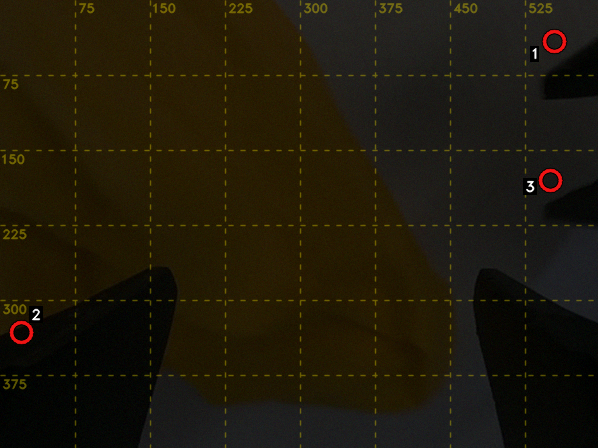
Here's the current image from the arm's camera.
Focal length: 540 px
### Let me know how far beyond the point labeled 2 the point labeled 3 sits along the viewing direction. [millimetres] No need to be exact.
199

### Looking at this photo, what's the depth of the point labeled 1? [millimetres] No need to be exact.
279

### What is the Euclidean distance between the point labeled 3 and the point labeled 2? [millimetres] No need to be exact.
284

